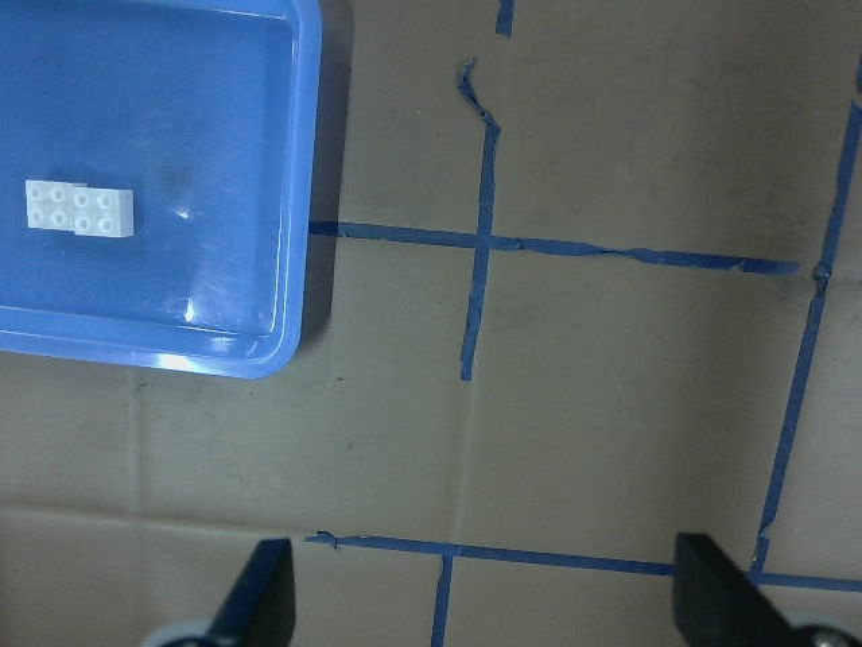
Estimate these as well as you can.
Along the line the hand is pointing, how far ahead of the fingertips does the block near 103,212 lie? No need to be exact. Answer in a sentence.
Along the tool axis, the block near 103,212 sits beyond the tool tip by 27 cm.
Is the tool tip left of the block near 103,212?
No
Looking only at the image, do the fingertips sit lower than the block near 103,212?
Yes.
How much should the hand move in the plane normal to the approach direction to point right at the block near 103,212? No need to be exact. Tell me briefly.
Go 23 cm to the left and 11 cm up.
